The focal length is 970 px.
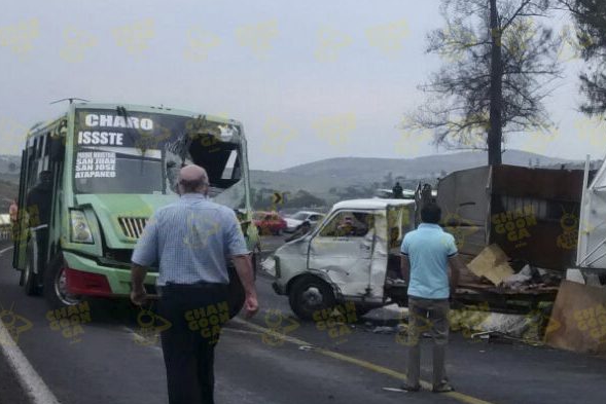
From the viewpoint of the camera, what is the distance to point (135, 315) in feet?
50.5

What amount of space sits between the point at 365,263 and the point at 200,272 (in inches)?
348

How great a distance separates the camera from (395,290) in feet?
49.4

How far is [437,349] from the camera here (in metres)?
9.07

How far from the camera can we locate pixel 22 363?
398 inches

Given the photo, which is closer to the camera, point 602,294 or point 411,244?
point 411,244

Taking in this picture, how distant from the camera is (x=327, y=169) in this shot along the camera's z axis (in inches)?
3060

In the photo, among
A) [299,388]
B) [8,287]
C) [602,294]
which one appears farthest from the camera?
[8,287]

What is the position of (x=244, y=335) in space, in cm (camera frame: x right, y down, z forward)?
(-80, 183, 1330)

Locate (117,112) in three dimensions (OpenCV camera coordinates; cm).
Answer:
(-284, -137, 1490)

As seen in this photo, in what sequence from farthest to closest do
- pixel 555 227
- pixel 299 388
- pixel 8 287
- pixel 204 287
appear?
pixel 8 287 > pixel 555 227 > pixel 299 388 > pixel 204 287

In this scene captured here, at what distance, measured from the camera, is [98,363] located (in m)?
10.4

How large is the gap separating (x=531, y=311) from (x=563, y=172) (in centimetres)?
262

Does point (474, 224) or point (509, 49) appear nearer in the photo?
point (474, 224)

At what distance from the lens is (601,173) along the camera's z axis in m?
14.2

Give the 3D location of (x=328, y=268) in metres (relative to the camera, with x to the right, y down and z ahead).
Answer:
(0.40, 1.05, 15.31)

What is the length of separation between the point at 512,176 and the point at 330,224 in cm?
331

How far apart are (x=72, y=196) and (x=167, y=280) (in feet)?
26.9

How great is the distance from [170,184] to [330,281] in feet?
9.58

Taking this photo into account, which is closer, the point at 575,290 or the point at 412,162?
the point at 575,290

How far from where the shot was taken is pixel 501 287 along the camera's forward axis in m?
14.9

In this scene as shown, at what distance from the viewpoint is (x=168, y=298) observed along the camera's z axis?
639 cm

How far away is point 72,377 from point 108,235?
4.46 meters
